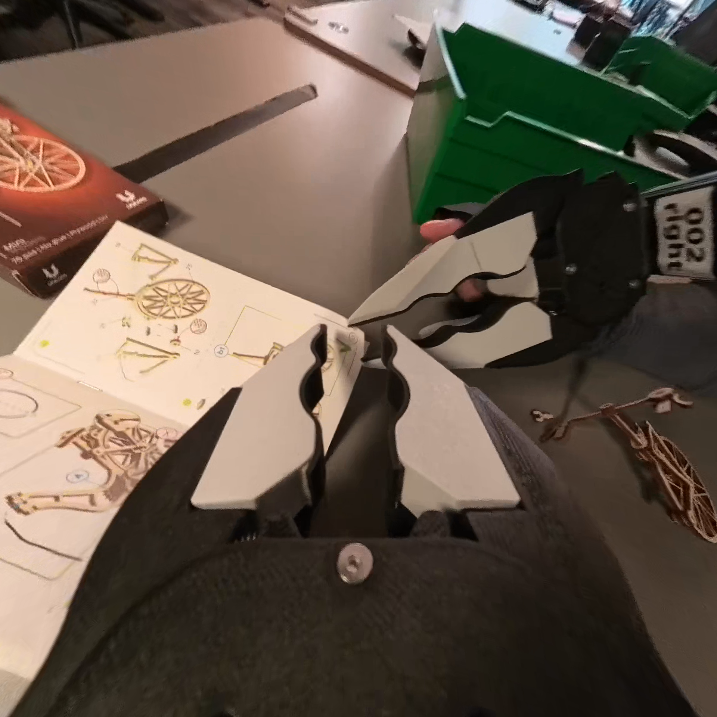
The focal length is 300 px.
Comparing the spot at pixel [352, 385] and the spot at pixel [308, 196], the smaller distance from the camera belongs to the spot at pixel [352, 385].
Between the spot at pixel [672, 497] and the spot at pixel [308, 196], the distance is 34.2 centimetres.
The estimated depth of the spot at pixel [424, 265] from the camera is 14.3 centimetres.
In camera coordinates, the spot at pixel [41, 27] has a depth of 142.9 centimetres.
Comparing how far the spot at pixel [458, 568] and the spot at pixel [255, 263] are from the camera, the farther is the spot at pixel [255, 263].
